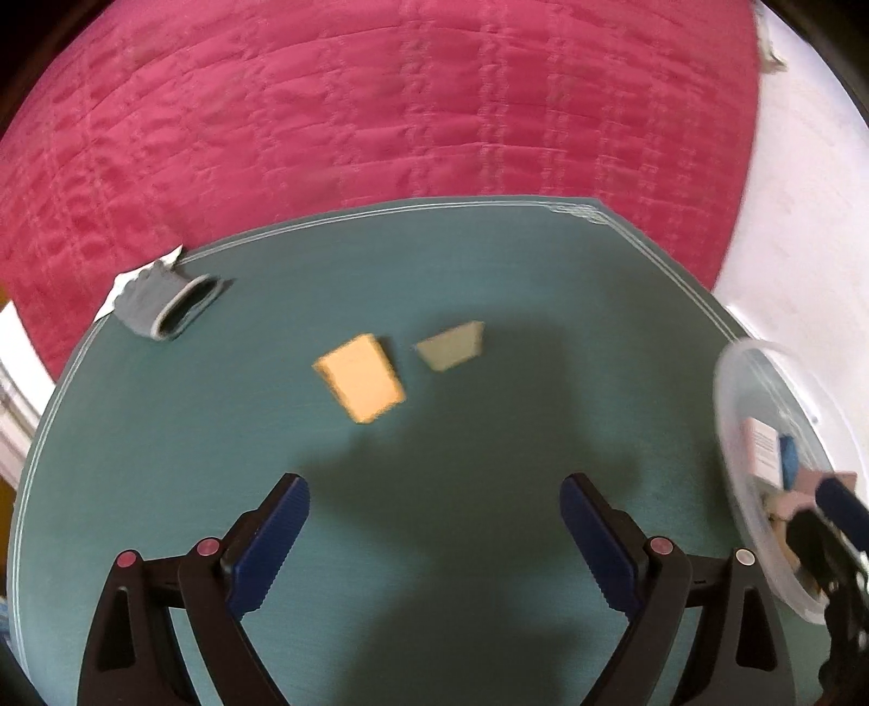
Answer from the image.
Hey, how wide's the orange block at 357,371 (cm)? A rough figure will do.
3 cm
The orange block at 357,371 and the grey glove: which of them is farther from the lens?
the grey glove
